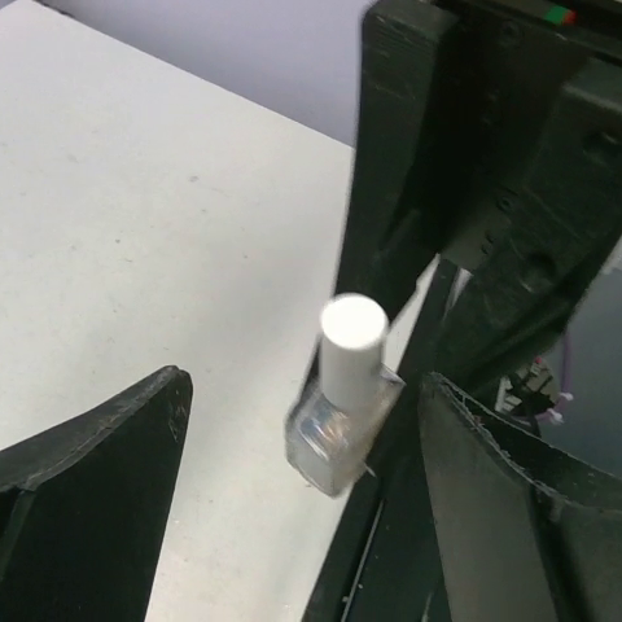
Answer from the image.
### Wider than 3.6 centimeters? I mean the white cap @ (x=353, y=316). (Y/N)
N

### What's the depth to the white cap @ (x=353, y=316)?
13.3 centimeters

